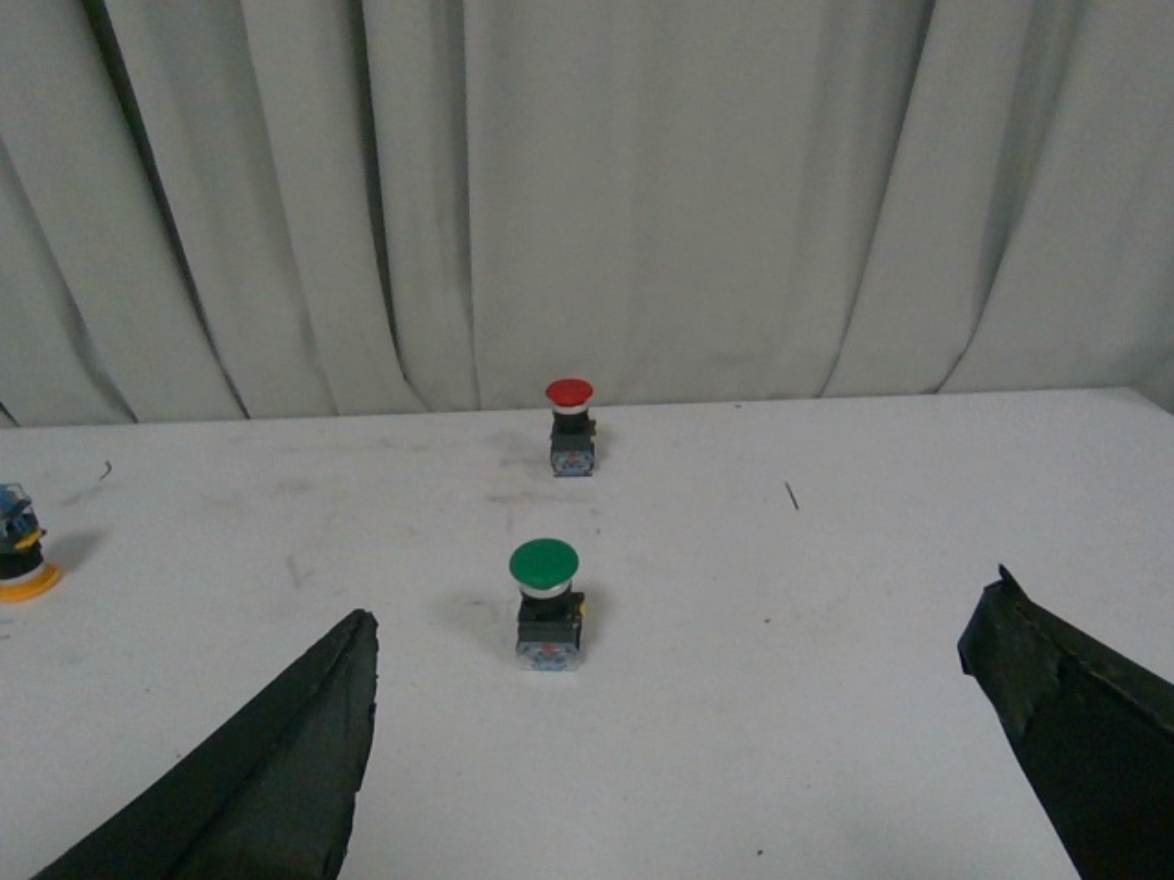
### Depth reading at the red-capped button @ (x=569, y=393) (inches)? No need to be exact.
23 inches from the camera.

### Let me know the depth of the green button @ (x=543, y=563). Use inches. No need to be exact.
I'd say 16 inches.

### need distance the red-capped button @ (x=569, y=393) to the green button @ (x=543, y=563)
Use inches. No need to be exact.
About 8 inches.

